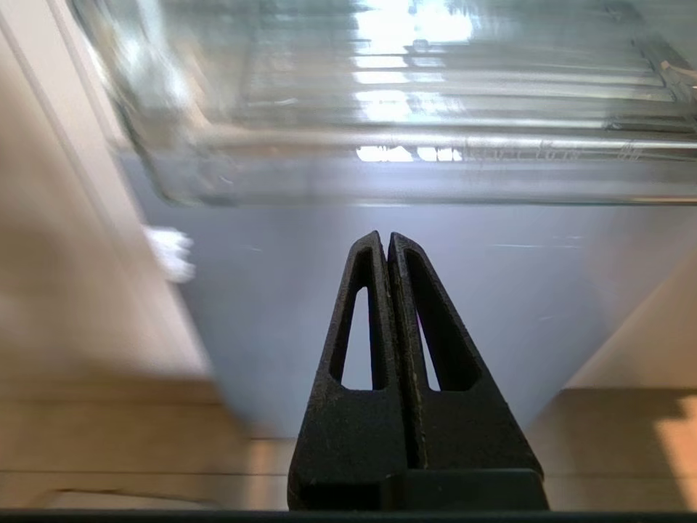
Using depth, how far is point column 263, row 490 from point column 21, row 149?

77 cm

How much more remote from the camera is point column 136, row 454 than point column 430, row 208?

53 cm

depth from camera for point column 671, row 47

40 cm

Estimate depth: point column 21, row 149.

50 cm

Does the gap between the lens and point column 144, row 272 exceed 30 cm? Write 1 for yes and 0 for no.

1

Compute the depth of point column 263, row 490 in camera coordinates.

95 cm

